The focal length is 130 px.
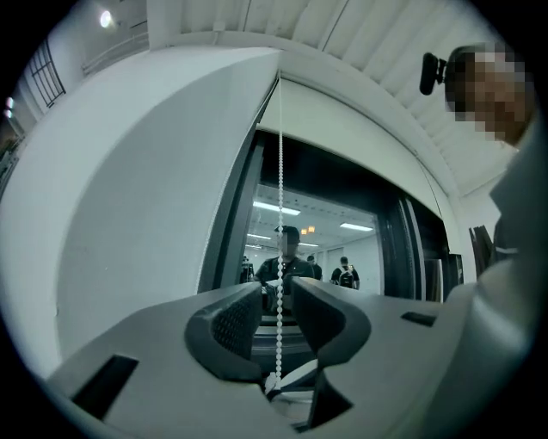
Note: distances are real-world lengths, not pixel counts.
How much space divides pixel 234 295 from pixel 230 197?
24.8 centimetres

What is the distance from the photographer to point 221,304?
0.209ft

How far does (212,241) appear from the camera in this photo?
9.71 inches

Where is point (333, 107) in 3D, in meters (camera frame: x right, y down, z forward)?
(0.365, -0.690, 0.604)

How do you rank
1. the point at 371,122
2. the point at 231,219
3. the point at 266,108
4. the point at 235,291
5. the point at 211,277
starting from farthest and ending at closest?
the point at 371,122 > the point at 266,108 > the point at 231,219 > the point at 211,277 > the point at 235,291

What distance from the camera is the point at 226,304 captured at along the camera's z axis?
2.54 inches

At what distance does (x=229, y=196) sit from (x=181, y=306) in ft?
0.850

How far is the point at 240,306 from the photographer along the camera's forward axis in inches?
2.88

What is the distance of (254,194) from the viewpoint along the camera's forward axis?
354 mm

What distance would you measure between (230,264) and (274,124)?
448mm

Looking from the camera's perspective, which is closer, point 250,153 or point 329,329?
point 329,329

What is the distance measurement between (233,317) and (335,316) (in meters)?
0.057

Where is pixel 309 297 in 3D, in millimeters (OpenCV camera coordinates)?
(24, 54, 80)

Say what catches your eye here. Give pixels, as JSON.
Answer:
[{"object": "chain", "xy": [280, 170]}, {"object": "white roller blind", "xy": [360, 127]}]

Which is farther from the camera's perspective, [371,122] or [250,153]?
[371,122]

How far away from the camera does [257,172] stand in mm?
378

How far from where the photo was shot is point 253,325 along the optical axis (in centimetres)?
8.5

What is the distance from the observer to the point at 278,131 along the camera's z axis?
372 mm
